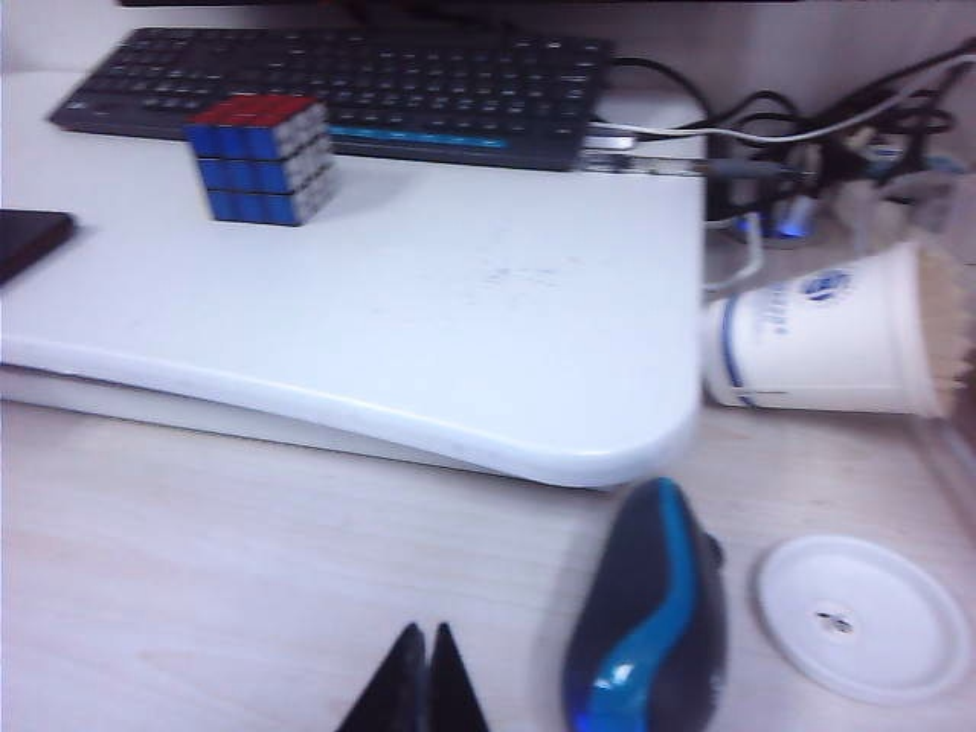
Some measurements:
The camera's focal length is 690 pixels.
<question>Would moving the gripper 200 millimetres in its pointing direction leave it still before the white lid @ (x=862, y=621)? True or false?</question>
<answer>False</answer>
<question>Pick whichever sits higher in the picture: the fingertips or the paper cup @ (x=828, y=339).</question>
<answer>The paper cup @ (x=828, y=339)</answer>
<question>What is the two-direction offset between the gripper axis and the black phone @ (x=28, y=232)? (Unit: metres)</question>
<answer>Left by 0.259 metres and down by 0.059 metres</answer>
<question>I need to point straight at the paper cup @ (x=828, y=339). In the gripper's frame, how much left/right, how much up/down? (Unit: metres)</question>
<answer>Right by 0.143 metres and down by 0.061 metres</answer>
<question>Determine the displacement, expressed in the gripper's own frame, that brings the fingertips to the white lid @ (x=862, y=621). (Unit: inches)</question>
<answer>Right by 5.5 inches, down by 5.1 inches and forward by 4.2 inches</answer>
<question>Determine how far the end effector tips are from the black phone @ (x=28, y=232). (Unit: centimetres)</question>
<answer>~40.2 centimetres</answer>
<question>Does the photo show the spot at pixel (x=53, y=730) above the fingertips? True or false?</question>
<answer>False</answer>
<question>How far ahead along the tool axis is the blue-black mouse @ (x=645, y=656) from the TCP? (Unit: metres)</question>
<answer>~0.056 metres</answer>
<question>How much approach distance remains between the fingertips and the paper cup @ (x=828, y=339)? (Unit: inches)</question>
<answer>~7.6 inches</answer>
